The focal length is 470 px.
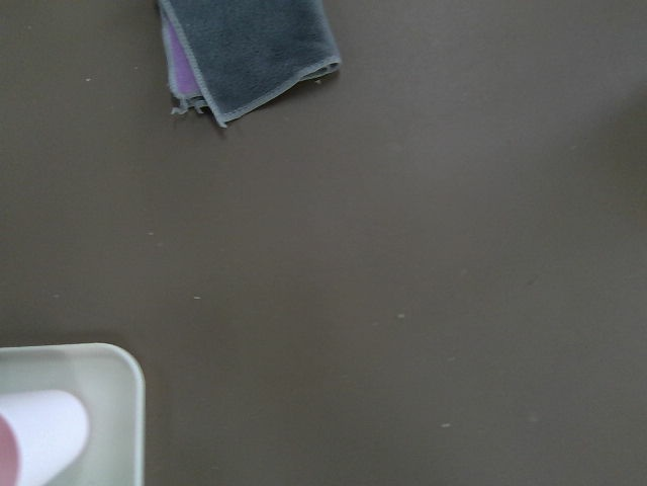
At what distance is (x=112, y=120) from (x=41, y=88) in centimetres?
6.9

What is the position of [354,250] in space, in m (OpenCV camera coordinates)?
(0.022, 0.007, 0.345)

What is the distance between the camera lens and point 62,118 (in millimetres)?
376

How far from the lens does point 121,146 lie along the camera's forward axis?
369mm

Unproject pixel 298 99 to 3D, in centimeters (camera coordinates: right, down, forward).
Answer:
(-2.0, -10.9, 36.1)

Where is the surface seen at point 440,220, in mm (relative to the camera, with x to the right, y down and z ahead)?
(85, -16, 342)

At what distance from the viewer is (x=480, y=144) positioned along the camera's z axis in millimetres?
346

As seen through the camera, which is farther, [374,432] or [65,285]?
[65,285]

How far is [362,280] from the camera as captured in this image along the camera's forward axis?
1.122 ft

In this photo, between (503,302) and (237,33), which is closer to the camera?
(503,302)

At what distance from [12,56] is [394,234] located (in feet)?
1.138

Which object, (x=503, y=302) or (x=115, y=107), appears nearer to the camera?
(x=503, y=302)

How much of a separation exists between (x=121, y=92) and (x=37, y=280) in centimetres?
16.2

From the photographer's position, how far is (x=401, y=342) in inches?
13.18

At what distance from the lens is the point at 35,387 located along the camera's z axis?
35.2 cm

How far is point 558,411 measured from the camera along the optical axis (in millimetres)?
321

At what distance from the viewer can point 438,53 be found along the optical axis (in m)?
0.356

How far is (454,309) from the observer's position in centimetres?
33.4

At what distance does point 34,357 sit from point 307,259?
22.1cm

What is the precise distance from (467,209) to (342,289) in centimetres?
10.9

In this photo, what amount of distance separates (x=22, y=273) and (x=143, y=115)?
15.5 cm
